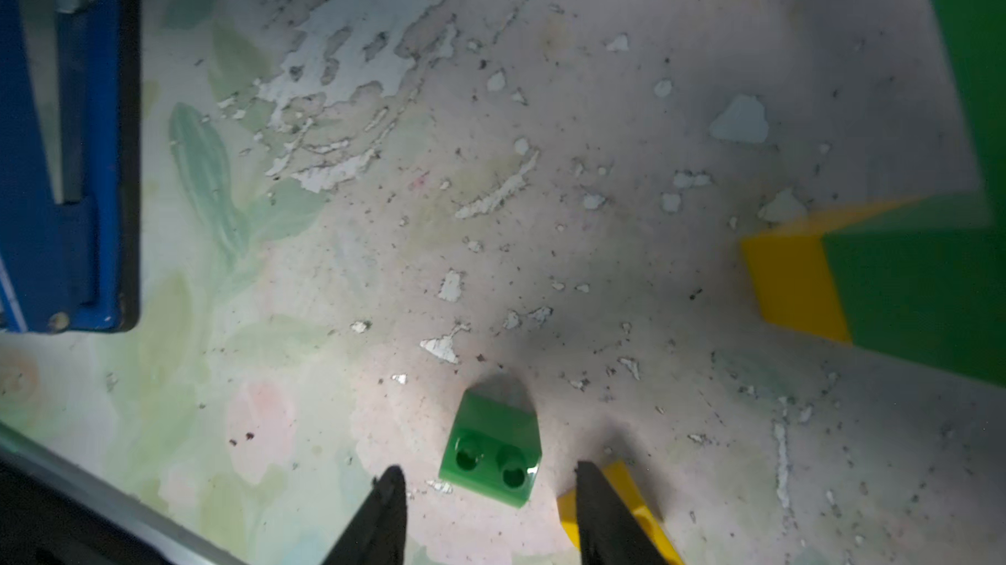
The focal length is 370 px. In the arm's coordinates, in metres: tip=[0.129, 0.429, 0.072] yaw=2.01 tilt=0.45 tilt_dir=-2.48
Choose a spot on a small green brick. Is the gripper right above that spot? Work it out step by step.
Small green brick: pixel (491, 454)
Going straight down, the gripper lands at: (494, 421)
Error right in the image ≈ -0.001 m
Error up in the image ≈ -0.009 m
Image right, in the arm's axes = (cos(yaw), sin(yaw)) = (cos(2.01), sin(2.01)) = (-0.425, 0.905)
Image up, in the arm's axes = (-sin(yaw), cos(yaw)) = (-0.905, -0.425)
Move = error right × image right + error up × image up = -0.001 × (-0.425, 0.905) + (-0.009) × (-0.905, -0.425) = (0.009, 0.003) m
Goal = tip + move = (0.129, 0.429) + (0.009, 0.003) = (0.138, 0.432) m
Distance to move = √(0.009² + 0.003²) = 0.009 m
Lined up (within 0.02 m)? 0.009 < 0.02, so yes
